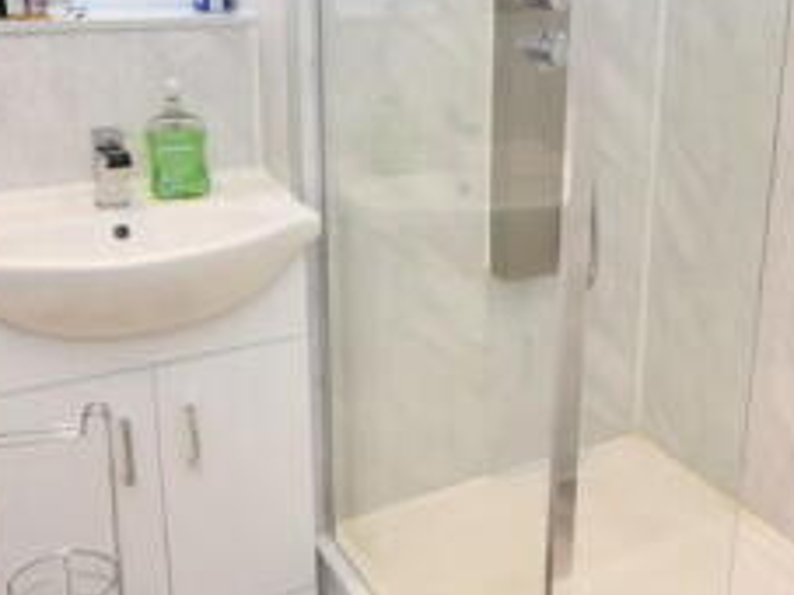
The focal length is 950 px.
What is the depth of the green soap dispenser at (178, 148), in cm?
177.8
